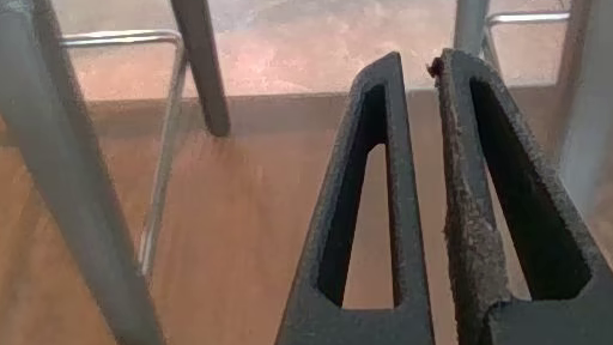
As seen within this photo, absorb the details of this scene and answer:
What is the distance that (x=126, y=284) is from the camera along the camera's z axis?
1.894 ft

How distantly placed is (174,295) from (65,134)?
464mm

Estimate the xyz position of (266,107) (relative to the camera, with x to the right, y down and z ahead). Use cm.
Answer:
(-5.3, -9.2, 108.0)

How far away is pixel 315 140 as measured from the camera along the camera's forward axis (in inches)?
40.80

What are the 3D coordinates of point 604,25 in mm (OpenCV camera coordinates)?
(175, -86, 433)

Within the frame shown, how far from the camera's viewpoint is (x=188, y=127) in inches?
41.75

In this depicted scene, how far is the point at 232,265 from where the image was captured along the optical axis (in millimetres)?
915

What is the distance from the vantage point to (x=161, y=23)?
1.209 meters

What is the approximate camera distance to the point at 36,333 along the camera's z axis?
2.865 feet

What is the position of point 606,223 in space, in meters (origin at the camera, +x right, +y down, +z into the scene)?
(0.363, 0.062, 0.909)

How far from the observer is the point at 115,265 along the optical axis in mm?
556

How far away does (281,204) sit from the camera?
0.967 meters

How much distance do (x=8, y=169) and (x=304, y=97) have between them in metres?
0.398

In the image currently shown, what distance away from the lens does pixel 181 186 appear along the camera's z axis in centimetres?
99.4

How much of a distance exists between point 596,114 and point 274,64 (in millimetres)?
706
